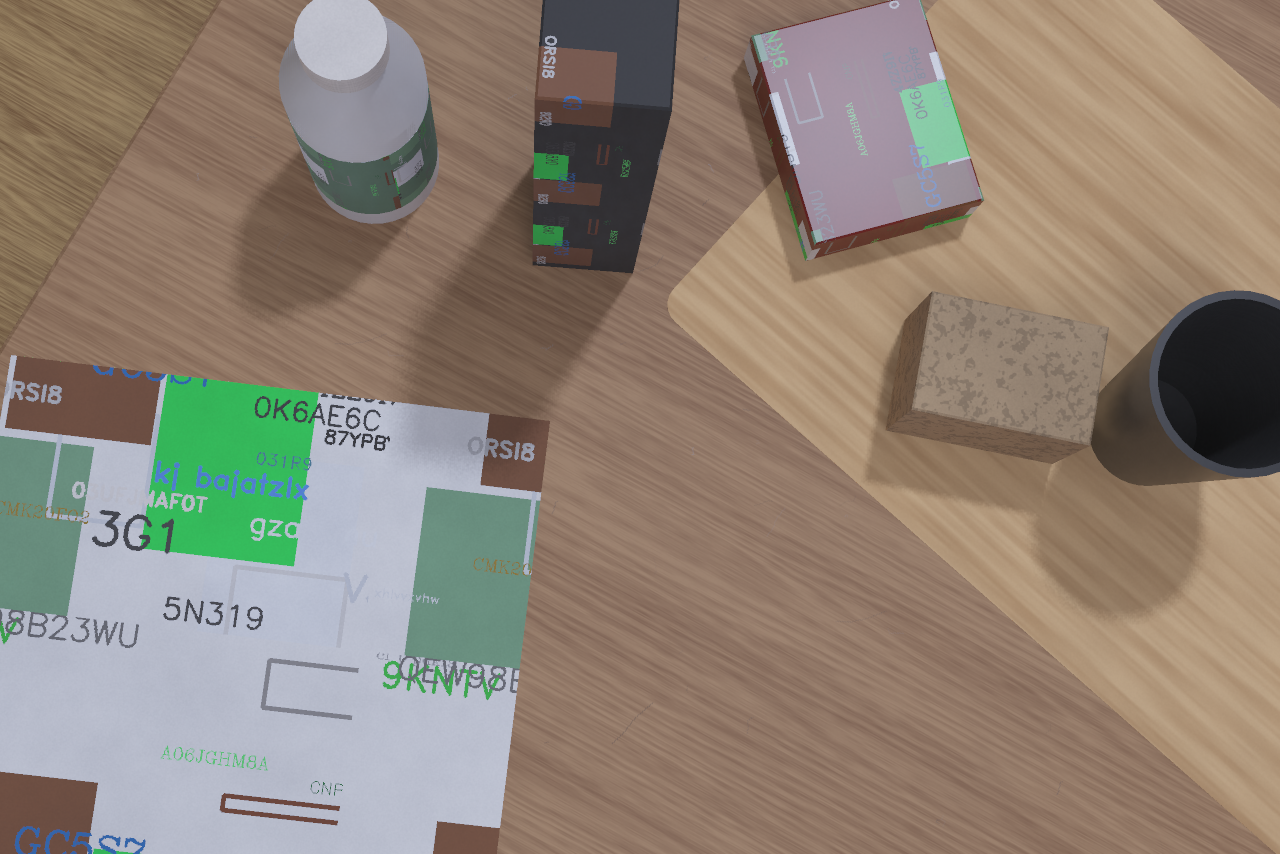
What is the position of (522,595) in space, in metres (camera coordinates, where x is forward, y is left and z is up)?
(0.739, 0.045, -0.065)

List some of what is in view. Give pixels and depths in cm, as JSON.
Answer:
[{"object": "cup", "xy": [1197, 397], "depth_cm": 75.3}]

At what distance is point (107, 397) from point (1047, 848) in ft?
1.320

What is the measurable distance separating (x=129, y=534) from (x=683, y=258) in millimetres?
241

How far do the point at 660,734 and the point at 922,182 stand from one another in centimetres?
23.6

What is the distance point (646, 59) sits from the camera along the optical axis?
1.827 feet

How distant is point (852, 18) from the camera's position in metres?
0.753

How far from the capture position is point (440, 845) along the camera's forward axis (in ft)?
2.372

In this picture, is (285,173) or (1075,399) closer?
(1075,399)

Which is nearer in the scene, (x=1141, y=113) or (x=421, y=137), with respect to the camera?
(x=421, y=137)

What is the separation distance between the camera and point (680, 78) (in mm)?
774

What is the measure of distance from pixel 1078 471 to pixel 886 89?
169 mm

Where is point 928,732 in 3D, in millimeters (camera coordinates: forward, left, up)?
(740, -112, -118)

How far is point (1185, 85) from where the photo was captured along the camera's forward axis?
0.786 m

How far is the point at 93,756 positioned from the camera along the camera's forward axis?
0.720 metres

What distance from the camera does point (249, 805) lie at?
0.721 meters

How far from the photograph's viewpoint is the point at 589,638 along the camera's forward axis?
0.738m
